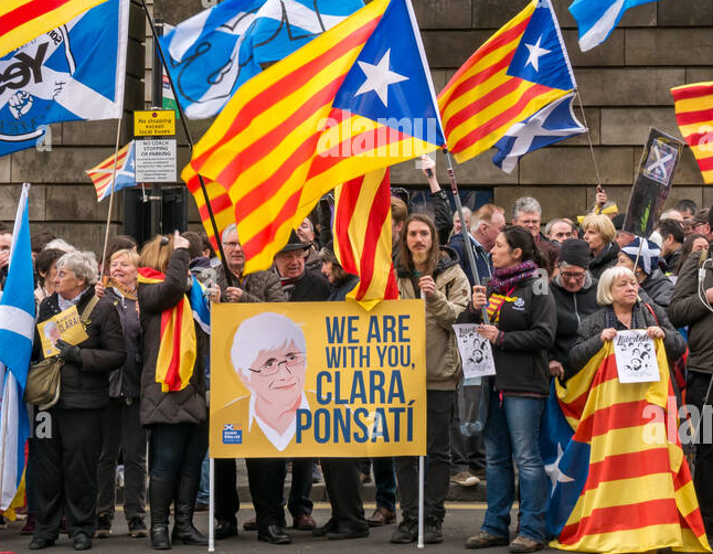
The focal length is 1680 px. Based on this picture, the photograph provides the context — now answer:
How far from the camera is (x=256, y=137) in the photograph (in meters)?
10.1

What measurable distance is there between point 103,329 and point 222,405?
966 mm

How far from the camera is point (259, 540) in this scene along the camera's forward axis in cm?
1095

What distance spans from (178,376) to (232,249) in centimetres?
91

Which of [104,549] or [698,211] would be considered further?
[698,211]

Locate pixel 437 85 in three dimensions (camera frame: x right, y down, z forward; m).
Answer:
(0.90, -2.12, 18.50)

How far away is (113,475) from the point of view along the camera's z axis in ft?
37.3

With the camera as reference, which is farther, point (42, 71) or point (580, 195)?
point (580, 195)

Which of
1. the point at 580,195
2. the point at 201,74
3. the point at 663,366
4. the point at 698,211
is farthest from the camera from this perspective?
the point at 580,195

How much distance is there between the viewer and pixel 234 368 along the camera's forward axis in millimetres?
10482

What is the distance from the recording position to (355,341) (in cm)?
1043

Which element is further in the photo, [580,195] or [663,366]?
[580,195]

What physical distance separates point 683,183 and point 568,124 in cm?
390

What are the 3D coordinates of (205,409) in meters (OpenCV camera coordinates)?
(-0.96, 0.84, 10.75)

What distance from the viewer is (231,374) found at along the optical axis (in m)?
10.5

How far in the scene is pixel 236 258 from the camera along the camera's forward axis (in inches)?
430

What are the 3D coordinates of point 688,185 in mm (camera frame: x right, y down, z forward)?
(3670, -1007, 18509)

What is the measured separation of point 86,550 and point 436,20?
9821 mm

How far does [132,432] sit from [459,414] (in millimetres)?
3867

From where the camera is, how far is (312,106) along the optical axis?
999 cm

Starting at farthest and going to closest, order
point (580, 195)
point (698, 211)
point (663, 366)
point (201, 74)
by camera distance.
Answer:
point (580, 195), point (698, 211), point (201, 74), point (663, 366)

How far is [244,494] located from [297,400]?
3.18 meters

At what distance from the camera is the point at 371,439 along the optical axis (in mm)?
10393
